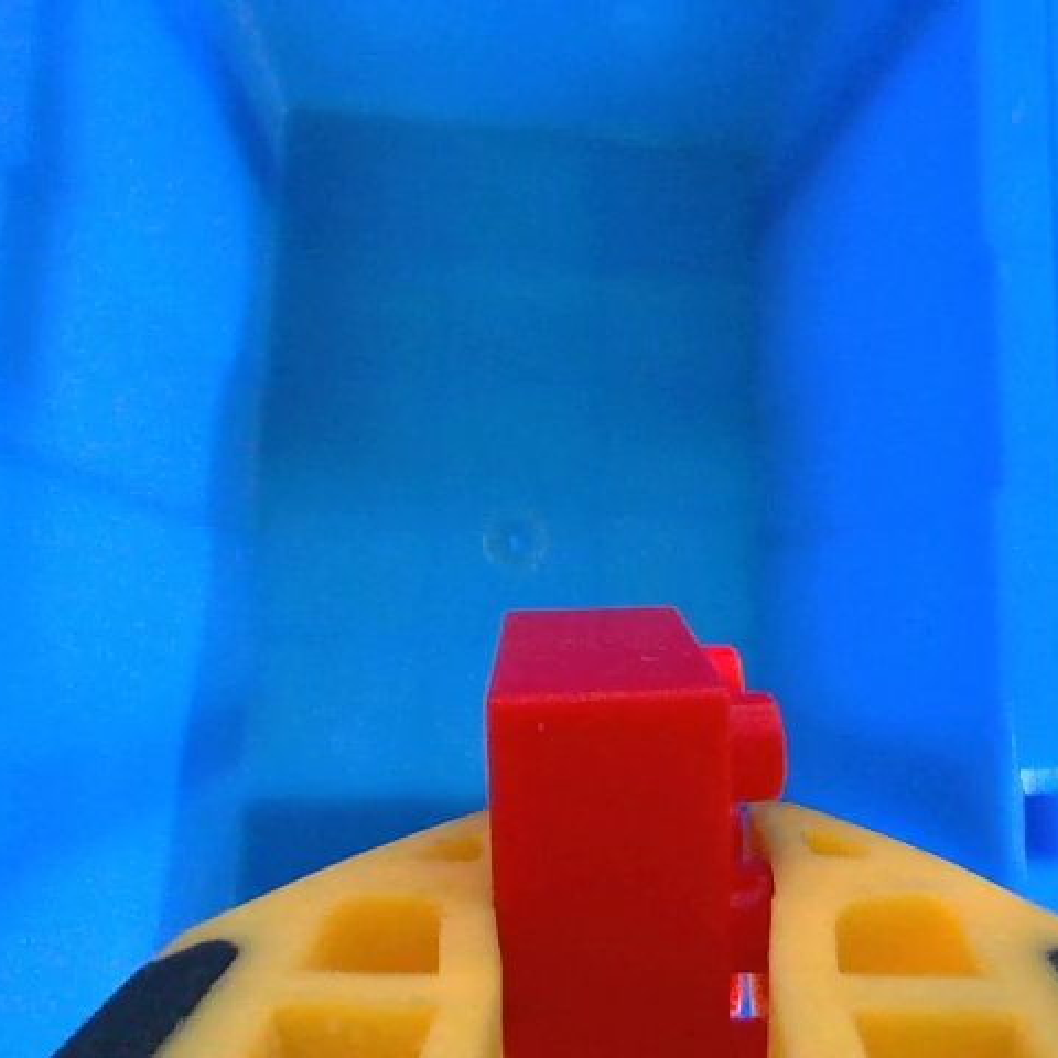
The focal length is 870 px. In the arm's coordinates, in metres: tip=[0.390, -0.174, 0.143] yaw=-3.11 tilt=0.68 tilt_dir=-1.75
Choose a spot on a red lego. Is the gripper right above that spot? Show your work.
Red lego: pixel (605, 816)
Where the gripper would land: (633, 799)
Gap right in the picture: about -0.007 m
Gap up in the picture: about 0.003 m
Picture right, in the arm's axes = (cos(yaw), sin(yaw)) = (cos(-3.11), sin(-3.11)) = (-1.000, -0.032)
Picture up, in the arm's axes = (-sin(yaw), cos(yaw)) = (0.032, -1.000)
Move = gap right * picture right + gap up * picture up = -0.007 * (-1.000, -0.032) + 0.003 * (0.032, -1.000) = (0.007, -0.003) m
New position = tip + move = (0.390, -0.174) + (0.007, -0.003) = (0.397, -0.177) m
Distance to move = sqrt(0.007^2 + (-0.003)^2) = 0.008 m
Lined up (within 0.02 m)? 0.008 < 0.02, so yes
